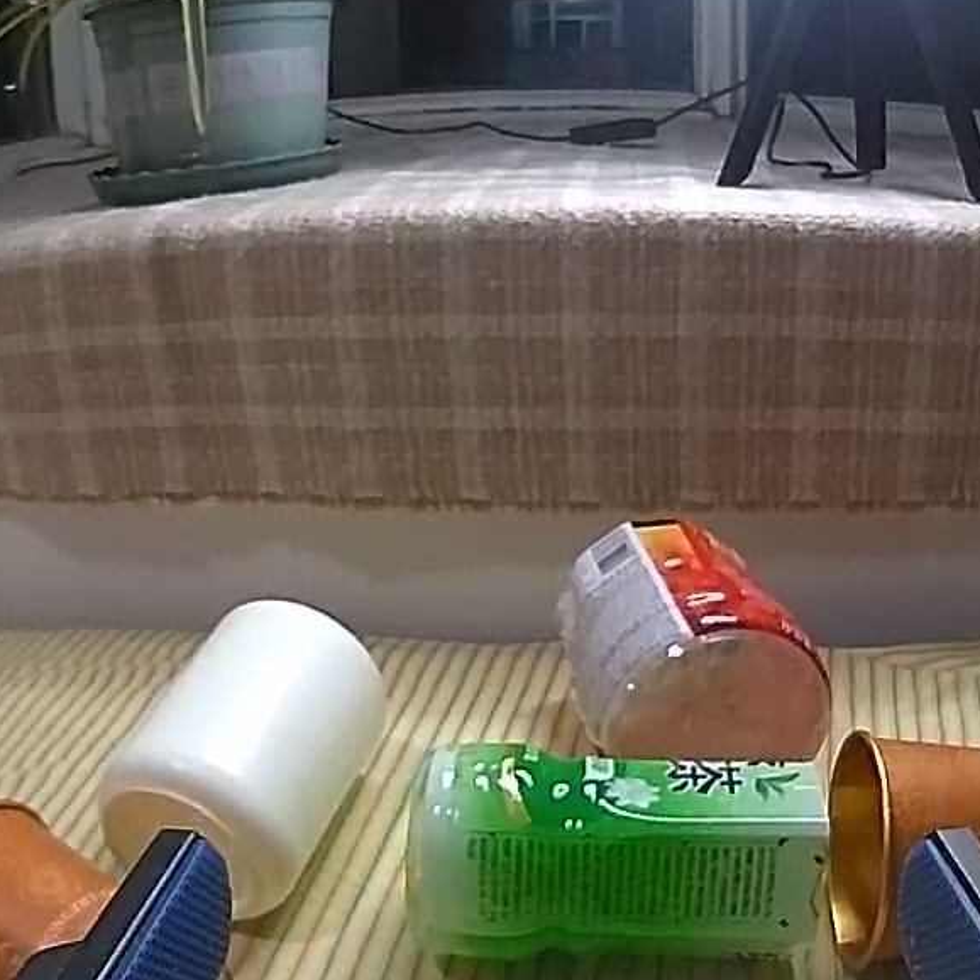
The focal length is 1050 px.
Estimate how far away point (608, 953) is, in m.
0.301
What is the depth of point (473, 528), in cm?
45.9
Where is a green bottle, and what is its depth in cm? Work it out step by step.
Position in the image: (534, 855)
Endpoints: (410, 851), (826, 851)
Size in the image = 826 - 410 = 416 px
Actual size ~ 11.3 cm
Depth = focal length * actual size / size in the image = 1050 * 11.3 / 416 = 28.5 cm
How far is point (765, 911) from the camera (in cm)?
27.1
